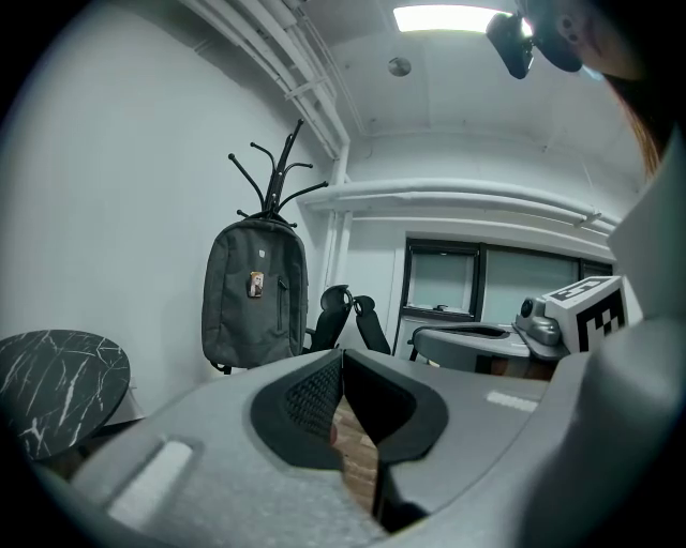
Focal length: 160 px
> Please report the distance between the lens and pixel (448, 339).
approx. 0.11 m
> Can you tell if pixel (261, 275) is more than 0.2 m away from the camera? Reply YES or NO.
YES
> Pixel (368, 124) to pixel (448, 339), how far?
approx. 2.57 m
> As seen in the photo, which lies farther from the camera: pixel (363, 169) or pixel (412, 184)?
pixel (363, 169)
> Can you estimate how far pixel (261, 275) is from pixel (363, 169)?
approx. 1.84 m
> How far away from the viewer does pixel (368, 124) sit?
approx. 1.69 m
